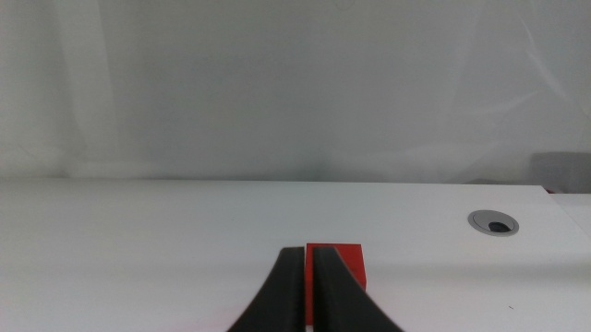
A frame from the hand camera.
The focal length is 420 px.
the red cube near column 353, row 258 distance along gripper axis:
206 millimeters
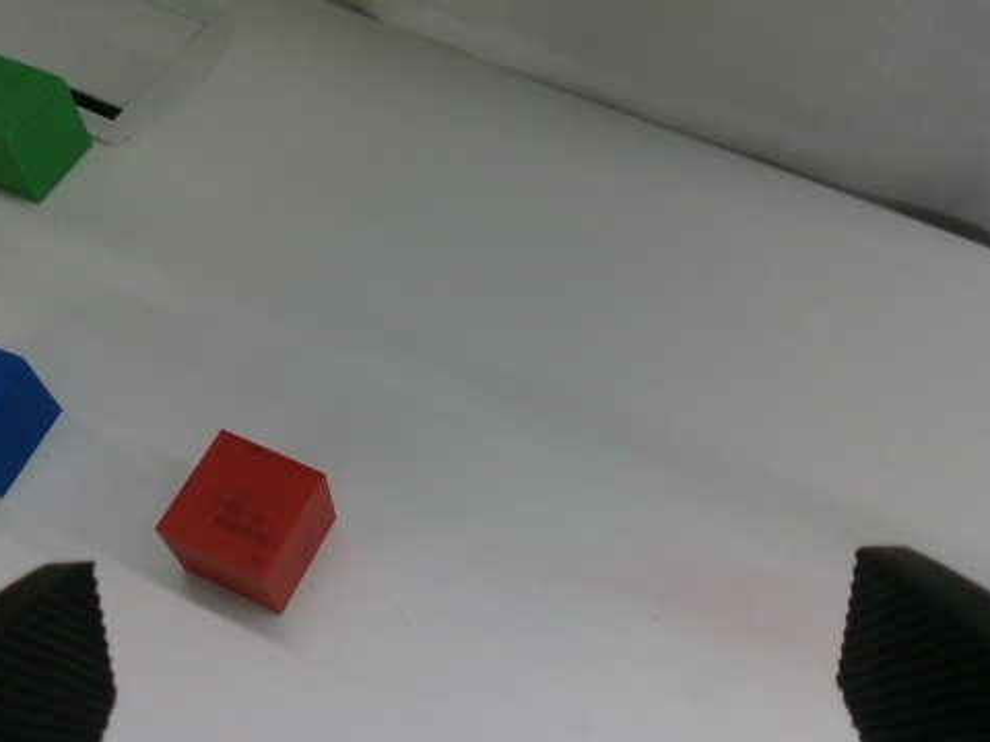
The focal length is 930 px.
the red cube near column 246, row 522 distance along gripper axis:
231 millimeters
